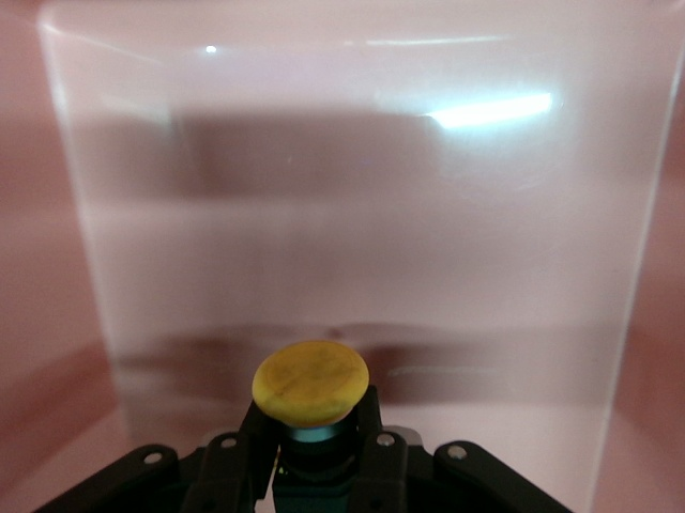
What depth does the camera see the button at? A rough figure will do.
approx. 5 inches

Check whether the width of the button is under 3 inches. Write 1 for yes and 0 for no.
1

